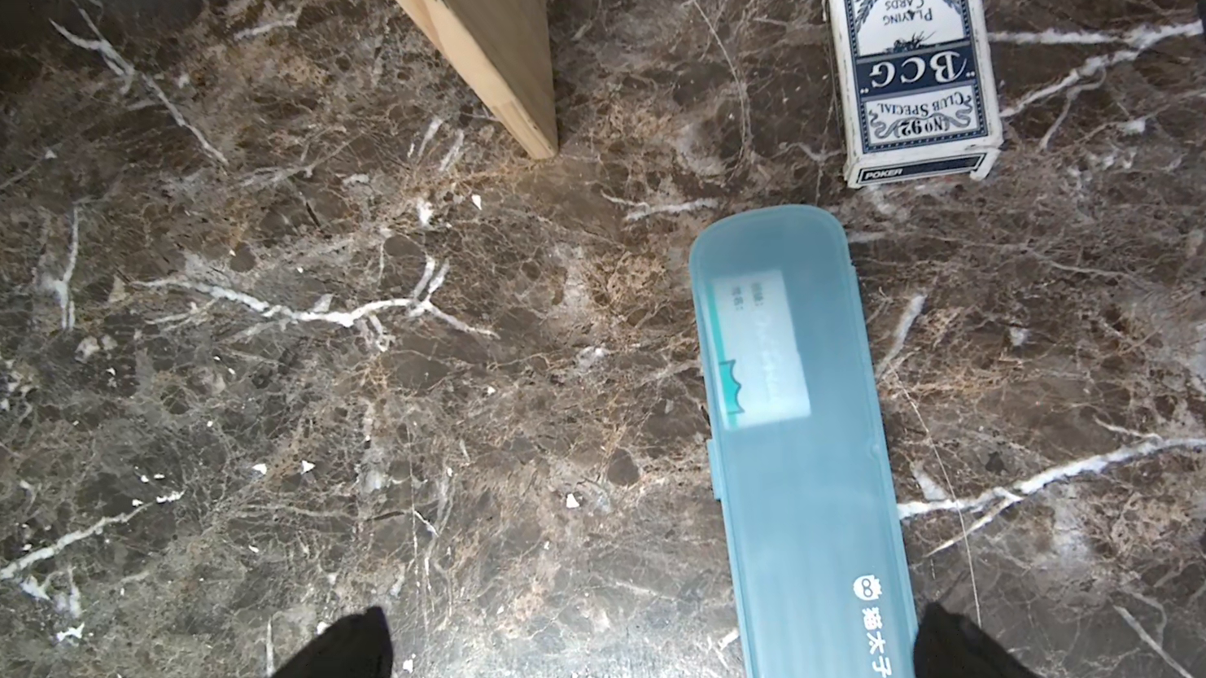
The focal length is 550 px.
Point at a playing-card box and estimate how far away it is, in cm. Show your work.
Location: (910, 37)
Edge pixels: (838, 78), (990, 62)
Size in pixels = sqrt((990 - 838)^2 + (78 - 62)^2) = 153 px
Actual size: about 6.7 cm
Distance from the camera = focal length * actual size / size in pixels = 550 * 6.7 / 153 = 24.1 cm
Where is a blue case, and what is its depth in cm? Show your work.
Location: (796, 447)
Edge pixels: (714, 489), (887, 459)
Size in pixels = sqrt((887 - 714)^2 + (489 - 459)^2) = 176 px
Actual size: about 7.7 cm
Distance from the camera = focal length * actual size / size in pixels = 550 * 7.7 / 176 = 24.1 cm
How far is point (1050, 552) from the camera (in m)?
0.243
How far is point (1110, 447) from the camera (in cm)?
24.3
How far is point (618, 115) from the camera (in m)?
0.294
